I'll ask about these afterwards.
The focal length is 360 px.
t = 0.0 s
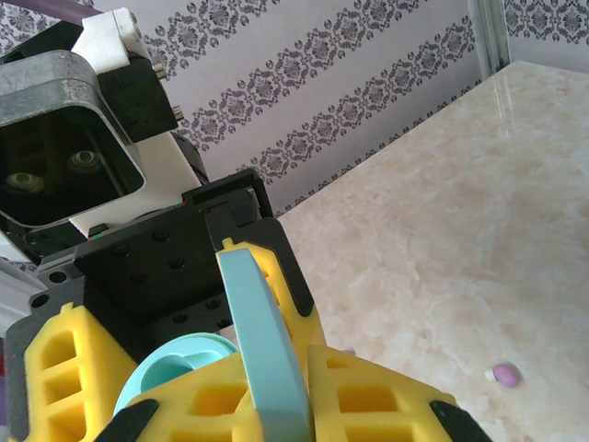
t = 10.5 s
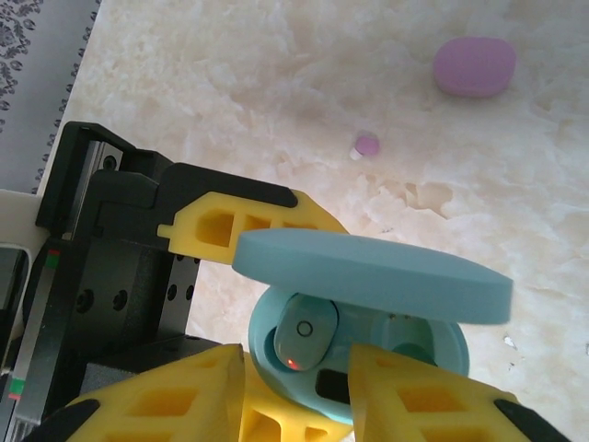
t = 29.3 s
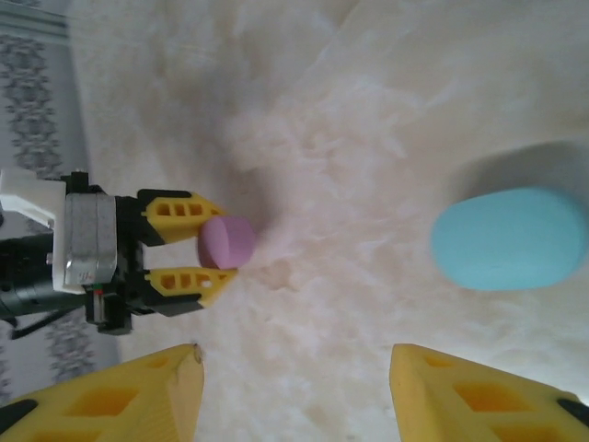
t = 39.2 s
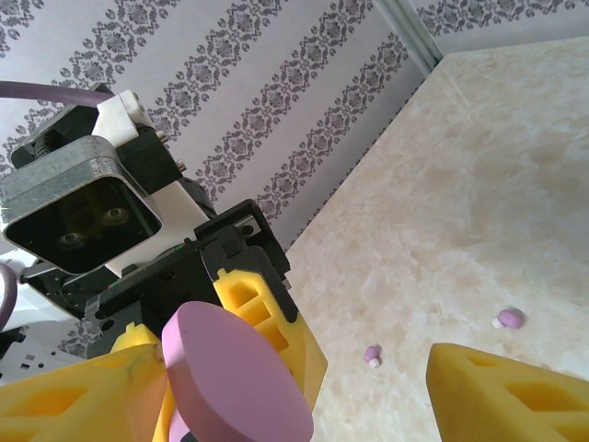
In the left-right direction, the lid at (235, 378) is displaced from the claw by 1.6 cm left.
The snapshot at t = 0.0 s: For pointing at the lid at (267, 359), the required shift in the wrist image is up.
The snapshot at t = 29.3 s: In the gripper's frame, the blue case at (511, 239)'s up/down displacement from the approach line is 0.5 cm up.
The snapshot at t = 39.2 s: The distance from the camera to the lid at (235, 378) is 9.2 cm.
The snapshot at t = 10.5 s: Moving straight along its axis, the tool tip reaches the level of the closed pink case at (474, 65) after 23.4 cm.
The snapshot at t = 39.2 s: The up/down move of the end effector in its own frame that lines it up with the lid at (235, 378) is 0.3 cm down.
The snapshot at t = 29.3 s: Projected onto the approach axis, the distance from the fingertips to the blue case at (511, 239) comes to 5.7 cm.
